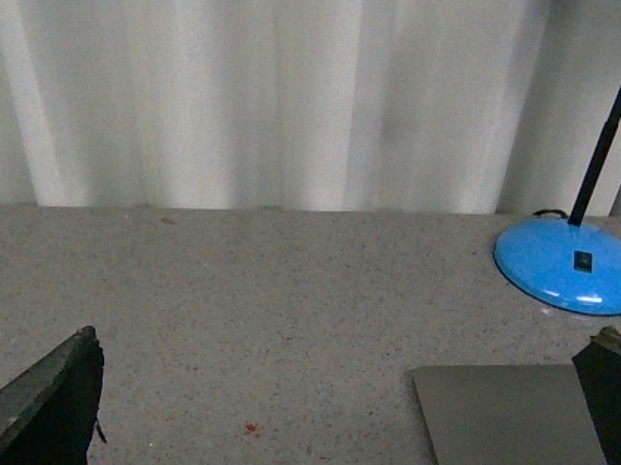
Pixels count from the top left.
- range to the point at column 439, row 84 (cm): 57
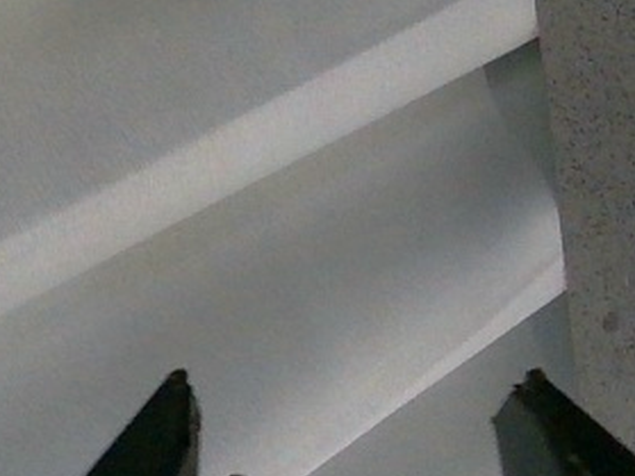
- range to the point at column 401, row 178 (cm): 41
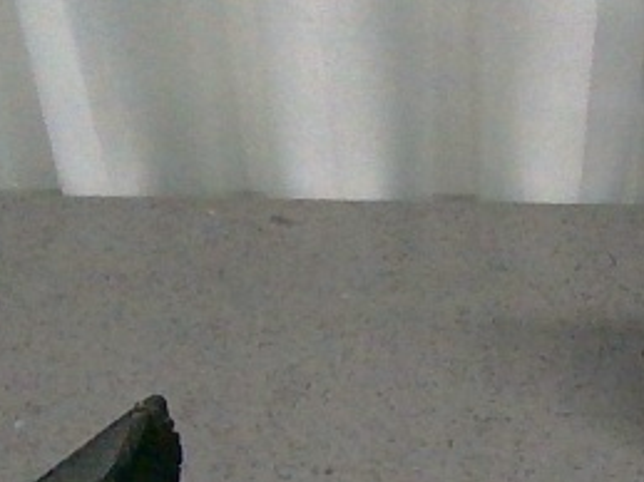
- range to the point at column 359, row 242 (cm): 59
